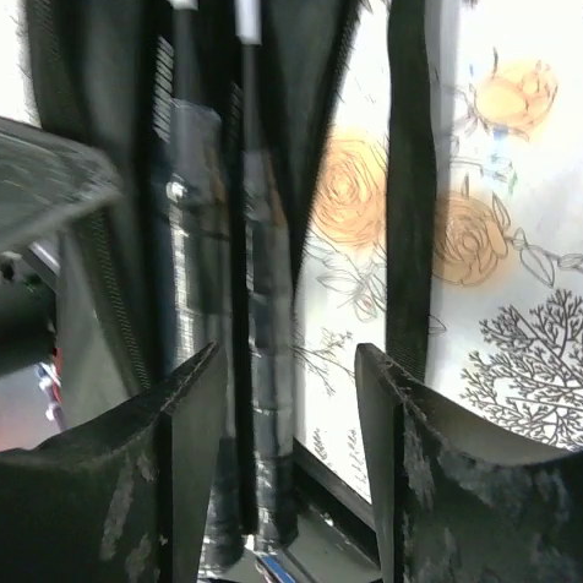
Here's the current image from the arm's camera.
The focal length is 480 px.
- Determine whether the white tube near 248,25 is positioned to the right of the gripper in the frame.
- no
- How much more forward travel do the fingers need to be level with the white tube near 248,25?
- 79 millimetres
